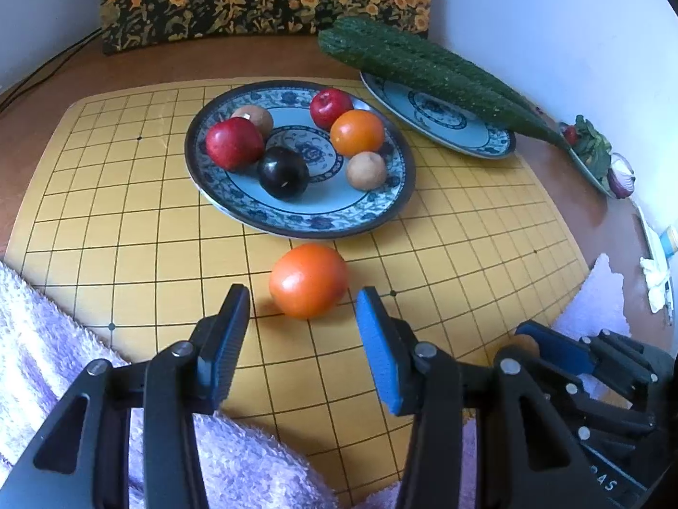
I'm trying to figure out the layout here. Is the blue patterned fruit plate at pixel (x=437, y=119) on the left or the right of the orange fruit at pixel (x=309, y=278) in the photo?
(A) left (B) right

B

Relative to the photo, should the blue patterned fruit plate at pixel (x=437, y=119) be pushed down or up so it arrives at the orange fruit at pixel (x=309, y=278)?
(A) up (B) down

B

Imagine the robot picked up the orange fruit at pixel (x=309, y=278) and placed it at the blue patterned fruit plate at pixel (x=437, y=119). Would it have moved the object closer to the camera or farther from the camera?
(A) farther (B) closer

A

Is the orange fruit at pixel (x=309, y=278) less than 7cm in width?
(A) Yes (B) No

A

